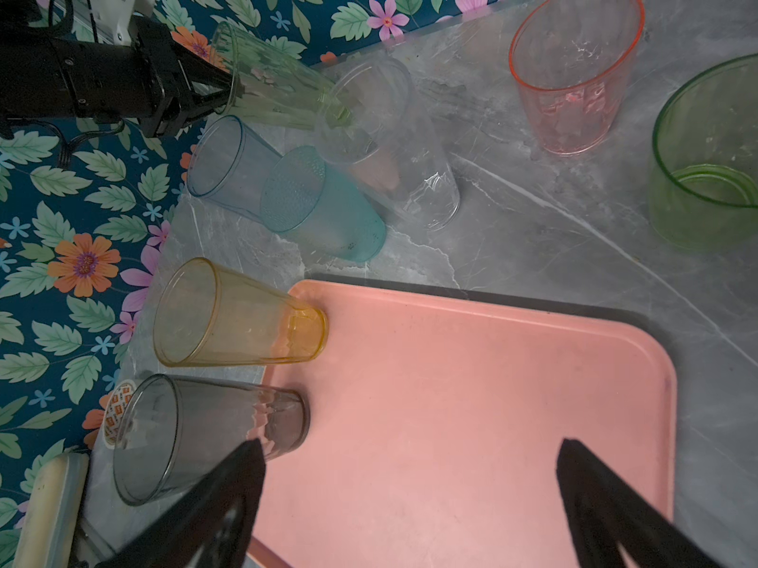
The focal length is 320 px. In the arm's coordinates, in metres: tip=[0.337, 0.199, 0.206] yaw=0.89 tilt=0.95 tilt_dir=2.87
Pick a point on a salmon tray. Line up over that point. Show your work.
Salmon tray: pixel (474, 384)
Going straight down, the gripper lands at: (519, 425)
Offset right in the picture ~ -0.033 m
Offset up in the picture ~ 0.030 m
Picture right, in the arm's axes = (cos(yaw), sin(yaw)) = (cos(0.89), sin(0.89)) = (0.629, 0.777)
Picture up, in the arm's axes = (-sin(yaw), cos(yaw)) = (-0.777, 0.629)
Move = offset right * picture right + offset up * picture up = -0.033 * (0.629, 0.777) + 0.030 * (-0.777, 0.629) = (-0.044, -0.007) m
New position = tip + move = (0.337, 0.199) + (-0.044, -0.007) = (0.293, 0.192) m
Length of the move = sqrt((-0.044)**2 + (-0.007)**2) = 0.045 m
Lined up to begin with (within 0.02 m)? 0.045 >= 0.02, so no
